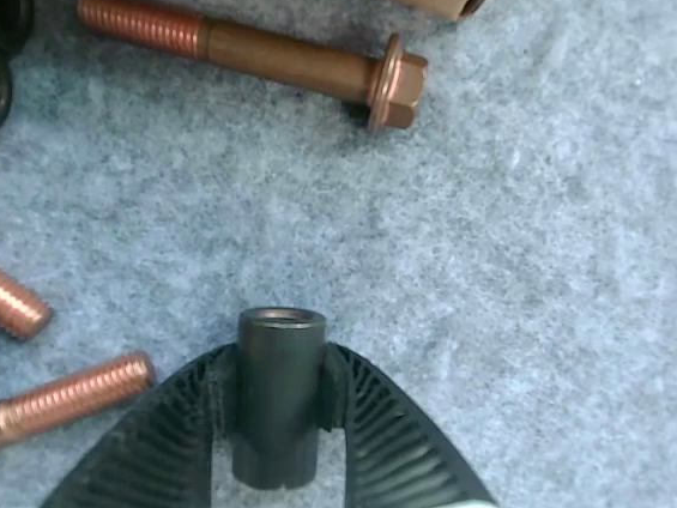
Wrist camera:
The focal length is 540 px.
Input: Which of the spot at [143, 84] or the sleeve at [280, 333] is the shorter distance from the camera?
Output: The sleeve at [280, 333]
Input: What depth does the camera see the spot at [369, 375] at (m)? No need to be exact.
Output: 0.11 m
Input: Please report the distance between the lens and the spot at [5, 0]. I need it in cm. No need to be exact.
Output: 13 cm
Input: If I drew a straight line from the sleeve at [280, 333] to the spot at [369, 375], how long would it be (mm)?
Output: 20 mm
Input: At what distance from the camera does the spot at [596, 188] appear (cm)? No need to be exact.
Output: 15 cm
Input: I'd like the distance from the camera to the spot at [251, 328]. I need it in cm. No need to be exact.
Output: 11 cm
